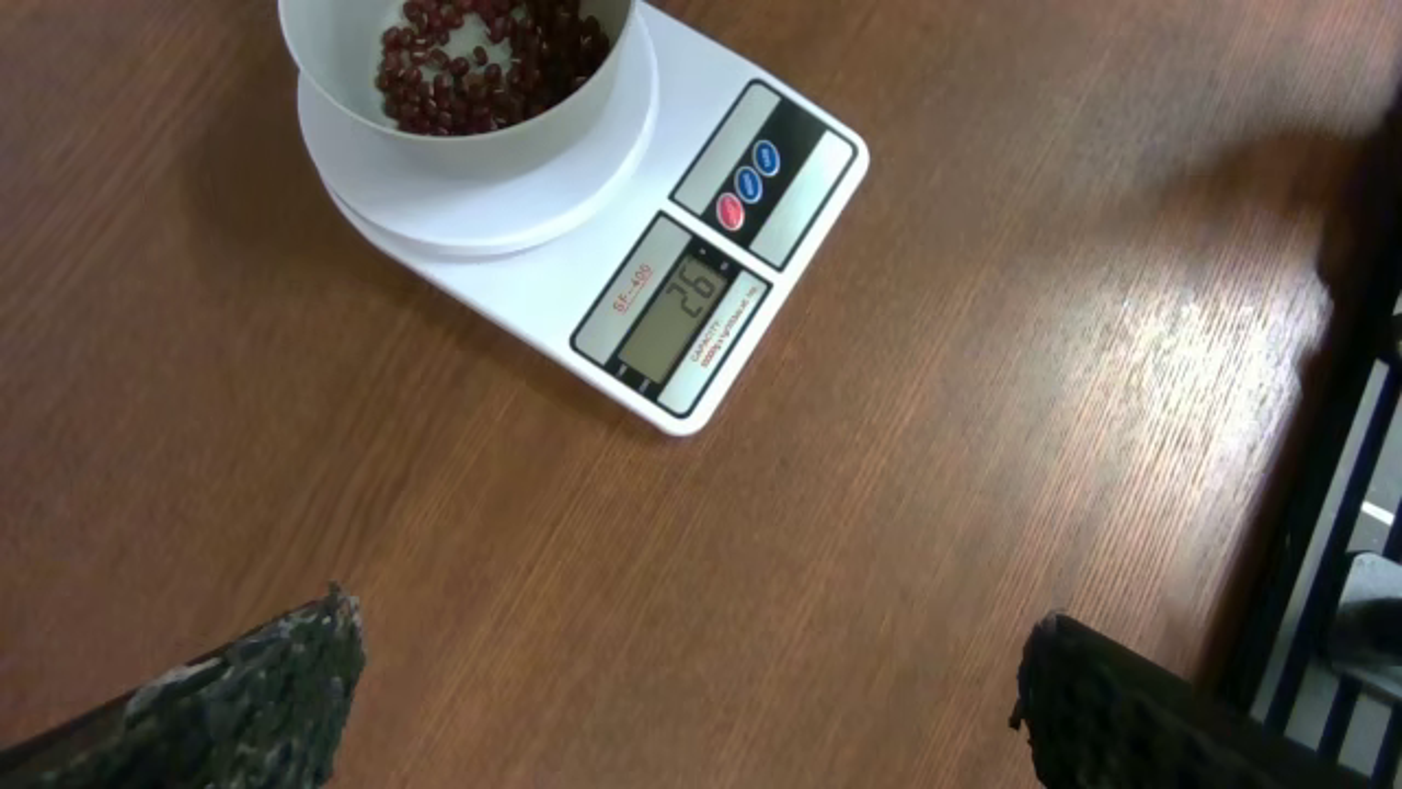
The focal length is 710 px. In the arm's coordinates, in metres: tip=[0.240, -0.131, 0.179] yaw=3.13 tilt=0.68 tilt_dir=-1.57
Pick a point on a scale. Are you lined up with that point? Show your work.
Scale: pixel (625, 253)
Spot straight below the gripper: (705, 587)
Error right in the picture: about -0.033 m
Error up in the picture: about 0.131 m
Picture right, in the arm's axes = (cos(yaw), sin(yaw)) = (cos(3.13), sin(3.13)) = (-1.000, 0.012)
Picture up, in the arm's axes = (-sin(yaw), cos(yaw)) = (-0.012, -1.000)
Move = error right * picture right + error up * picture up = -0.033 * (-1.000, 0.012) + 0.131 * (-0.012, -1.000) = (0.031, -0.131) m
Goal = tip + move = (0.240, -0.131) + (0.031, -0.131) = (0.271, -0.262) m
Distance to move = sqrt(0.031^2 + (-0.131)^2) = 0.135 m
Lined up (within 0.02 m)? 0.135 >= 0.02, so no
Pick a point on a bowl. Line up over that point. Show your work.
Bowl: pixel (533, 143)
Spot straight below the gripper: (705, 587)
Error right in the picture: about -0.060 m
Error up in the picture: about 0.153 m
Picture right, in the arm's axes = (cos(yaw), sin(yaw)) = (cos(3.13), sin(3.13)) = (-1.000, 0.012)
Picture up, in the arm's axes = (-sin(yaw), cos(yaw)) = (-0.012, -1.000)
Move = error right * picture right + error up * picture up = -0.060 * (-1.000, 0.012) + 0.153 * (-0.012, -1.000) = (0.058, -0.154) m
Goal = tip + move = (0.240, -0.131) + (0.058, -0.154) = (0.298, -0.285) m
Distance to move = sqrt(0.058^2 + (-0.154)^2) = 0.165 m
Lined up before moving (within 0.02 m)? 0.165 >= 0.02, so no
